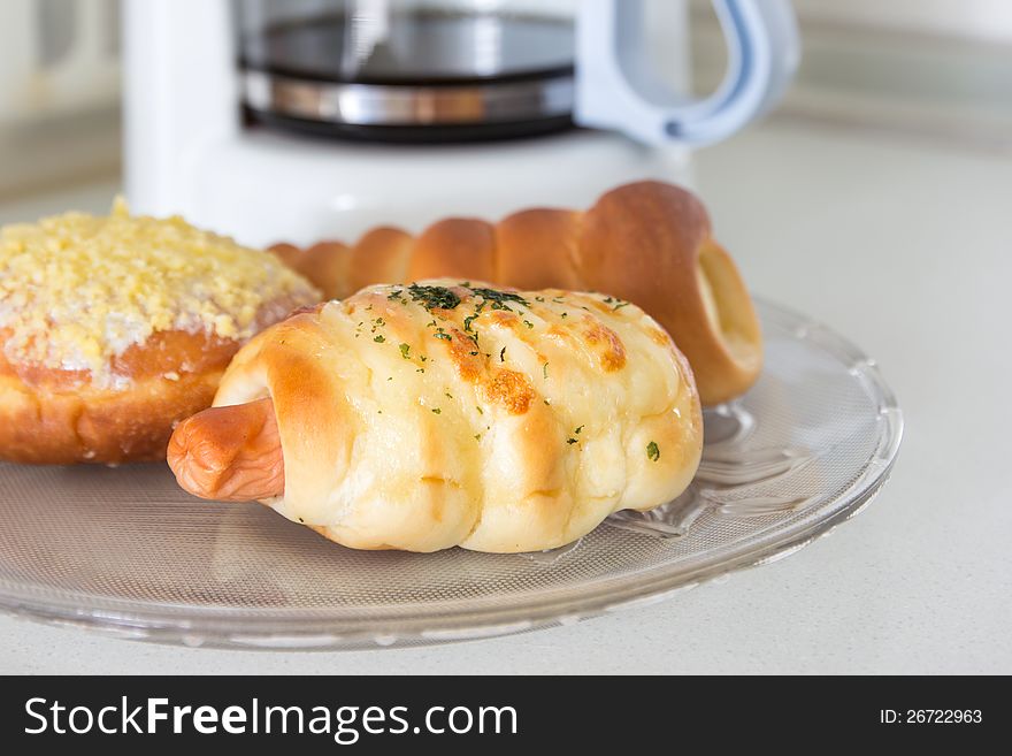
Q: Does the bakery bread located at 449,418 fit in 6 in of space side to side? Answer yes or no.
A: Yes
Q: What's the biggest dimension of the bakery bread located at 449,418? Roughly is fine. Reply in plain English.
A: The length of the bakery bread located at 449,418 is about 5 in.
